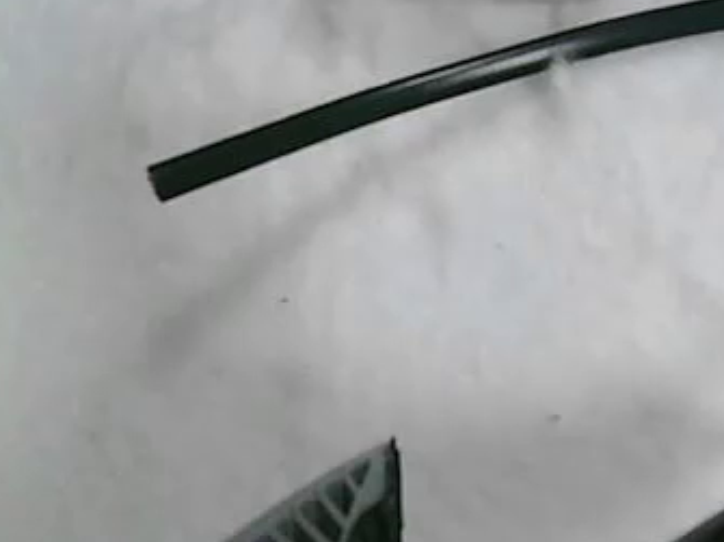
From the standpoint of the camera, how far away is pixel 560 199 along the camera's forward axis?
151mm

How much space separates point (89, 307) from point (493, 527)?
0.083 meters

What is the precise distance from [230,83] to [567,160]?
62 mm

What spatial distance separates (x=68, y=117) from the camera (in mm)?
187

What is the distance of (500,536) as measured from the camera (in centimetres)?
14.9

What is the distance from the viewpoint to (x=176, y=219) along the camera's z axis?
0.176 m

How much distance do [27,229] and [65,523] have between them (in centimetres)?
5.4

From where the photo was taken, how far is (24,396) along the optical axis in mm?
184

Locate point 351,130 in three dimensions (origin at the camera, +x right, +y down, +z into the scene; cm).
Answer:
(-0.2, -2.2, 15.2)

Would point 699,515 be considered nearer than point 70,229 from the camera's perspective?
Yes

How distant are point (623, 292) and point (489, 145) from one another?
0.032 metres

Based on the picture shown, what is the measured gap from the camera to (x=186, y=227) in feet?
0.575

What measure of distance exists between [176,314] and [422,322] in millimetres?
45

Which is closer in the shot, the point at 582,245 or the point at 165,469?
the point at 582,245

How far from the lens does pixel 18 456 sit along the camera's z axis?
0.183 meters

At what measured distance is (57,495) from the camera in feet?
0.588

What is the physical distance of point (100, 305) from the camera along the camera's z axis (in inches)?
7.09

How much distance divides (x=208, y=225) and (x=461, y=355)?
0.168 feet

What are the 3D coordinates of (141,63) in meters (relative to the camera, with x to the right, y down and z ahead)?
(-0.039, -0.037, 0.182)

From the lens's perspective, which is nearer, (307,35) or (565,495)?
(565,495)

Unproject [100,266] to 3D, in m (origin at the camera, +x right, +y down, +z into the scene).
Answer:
(-0.047, -0.001, 0.181)
